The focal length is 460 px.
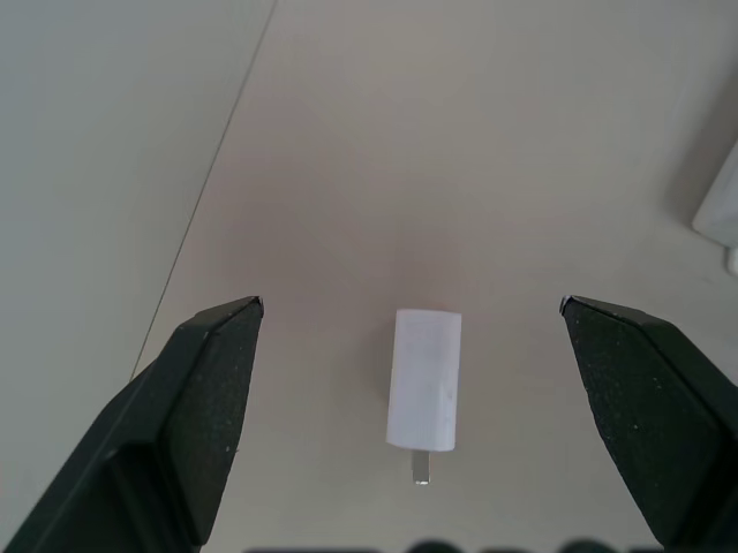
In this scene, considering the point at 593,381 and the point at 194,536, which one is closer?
the point at 194,536

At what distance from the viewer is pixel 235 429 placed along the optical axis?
83 millimetres

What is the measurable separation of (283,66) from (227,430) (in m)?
0.208

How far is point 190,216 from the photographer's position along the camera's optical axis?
9.39 inches

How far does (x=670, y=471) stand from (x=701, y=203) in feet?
0.521

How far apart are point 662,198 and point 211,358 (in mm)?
192

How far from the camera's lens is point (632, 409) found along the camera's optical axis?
0.077 m

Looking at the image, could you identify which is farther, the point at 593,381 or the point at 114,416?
the point at 593,381

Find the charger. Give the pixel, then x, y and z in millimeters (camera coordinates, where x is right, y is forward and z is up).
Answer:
(426, 379), at (18, 148, -33)

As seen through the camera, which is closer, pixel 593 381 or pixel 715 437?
pixel 715 437

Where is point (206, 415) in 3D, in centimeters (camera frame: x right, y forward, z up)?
(-2.5, 6.9, -2.1)

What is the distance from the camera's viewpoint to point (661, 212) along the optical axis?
18.6 centimetres

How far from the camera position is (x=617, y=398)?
0.082 meters

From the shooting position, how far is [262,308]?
0.352 feet

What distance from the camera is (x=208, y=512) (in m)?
0.069

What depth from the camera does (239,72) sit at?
23.9 centimetres

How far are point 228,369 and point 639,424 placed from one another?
7.0cm

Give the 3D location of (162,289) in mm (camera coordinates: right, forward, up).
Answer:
(-109, 239, -6)
